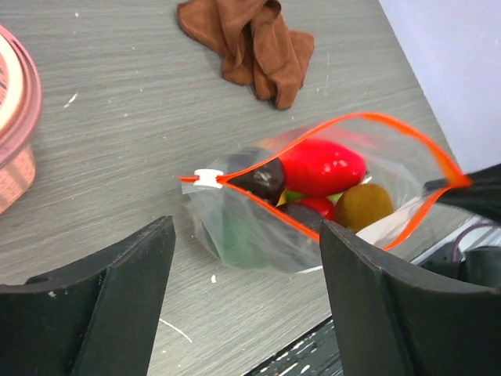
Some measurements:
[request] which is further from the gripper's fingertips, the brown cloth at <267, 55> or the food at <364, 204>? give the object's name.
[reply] brown cloth
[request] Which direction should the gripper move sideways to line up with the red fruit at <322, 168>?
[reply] right
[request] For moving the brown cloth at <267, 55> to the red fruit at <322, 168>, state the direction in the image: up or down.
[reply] down
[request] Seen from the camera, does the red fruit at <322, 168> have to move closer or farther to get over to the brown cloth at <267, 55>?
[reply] farther
